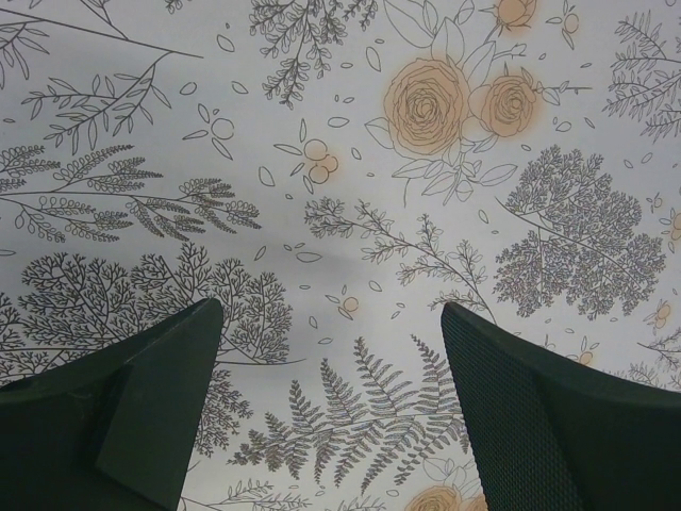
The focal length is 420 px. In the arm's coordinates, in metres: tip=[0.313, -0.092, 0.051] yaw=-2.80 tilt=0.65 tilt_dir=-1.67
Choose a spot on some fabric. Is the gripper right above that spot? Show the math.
Fabric: at (334, 167)
Going straight down, the gripper lands at: (303, 275)
Gap right in the picture ≈ 0.014 m
Gap up in the picture ≈ 0.047 m
Picture right, in the arm's axes = (cos(yaw), sin(yaw)) = (cos(-2.80), sin(-2.80)) = (-0.942, -0.335)
Picture up, in the arm's axes = (-sin(yaw), cos(yaw)) = (0.335, -0.942)
Move = gap right * picture right + gap up * picture up = 0.014 * (-0.942, -0.335) + 0.047 * (0.335, -0.942) = (0.003, -0.049) m
Target = tip + move = (0.313, -0.092) + (0.003, -0.049) = (0.316, -0.141) m
Distance to move = sqrt(0.003^2 + (-0.049)^2) = 0.049 m
Lined up (within 0.02 m)? 0.049 >= 0.02, so no
